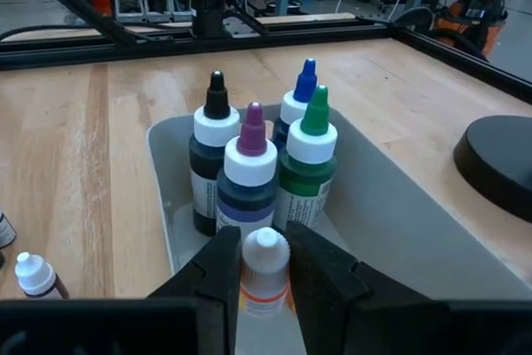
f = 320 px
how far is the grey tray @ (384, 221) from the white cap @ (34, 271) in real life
20.7 cm
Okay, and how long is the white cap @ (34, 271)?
2.5 cm
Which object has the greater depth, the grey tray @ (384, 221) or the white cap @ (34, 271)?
The grey tray
